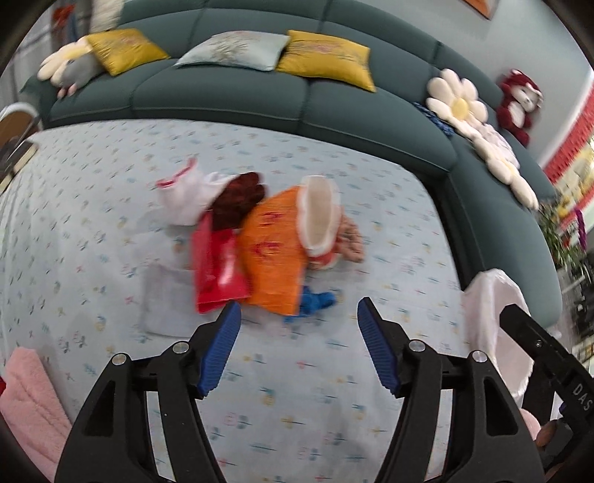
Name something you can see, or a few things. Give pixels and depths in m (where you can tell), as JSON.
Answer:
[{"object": "teal corner sofa", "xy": [230, 93], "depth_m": 0.651}, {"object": "red-and-white paper cup", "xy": [319, 216], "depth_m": 0.208}, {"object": "red wrapper", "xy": [217, 271], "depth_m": 0.218}, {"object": "pinkish ring", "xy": [351, 238]}, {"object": "orange wrapper", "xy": [273, 260], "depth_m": 0.209}, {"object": "patterned tablecloth", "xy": [334, 390], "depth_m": 0.194}]

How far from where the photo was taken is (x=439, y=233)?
36.1 cm

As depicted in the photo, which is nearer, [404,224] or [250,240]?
[250,240]

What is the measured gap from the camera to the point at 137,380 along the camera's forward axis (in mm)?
58

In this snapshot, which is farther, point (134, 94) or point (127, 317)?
point (134, 94)

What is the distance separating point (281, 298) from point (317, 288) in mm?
68

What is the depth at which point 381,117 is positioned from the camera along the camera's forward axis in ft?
2.399

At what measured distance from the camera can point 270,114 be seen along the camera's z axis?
0.703 metres

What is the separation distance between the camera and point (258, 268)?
213 millimetres

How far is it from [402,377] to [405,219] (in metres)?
0.338

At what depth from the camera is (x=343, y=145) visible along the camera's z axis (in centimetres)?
79.2

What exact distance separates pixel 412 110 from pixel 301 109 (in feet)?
1.819

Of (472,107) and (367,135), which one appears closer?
(367,135)

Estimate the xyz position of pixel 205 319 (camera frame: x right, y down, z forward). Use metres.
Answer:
(-0.092, 0.077, 0.205)

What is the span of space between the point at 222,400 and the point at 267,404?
0.043m

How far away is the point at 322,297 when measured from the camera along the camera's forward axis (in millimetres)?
228

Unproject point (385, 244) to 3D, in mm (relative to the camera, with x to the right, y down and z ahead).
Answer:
(126, 4, 314)

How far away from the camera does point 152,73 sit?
0.645m
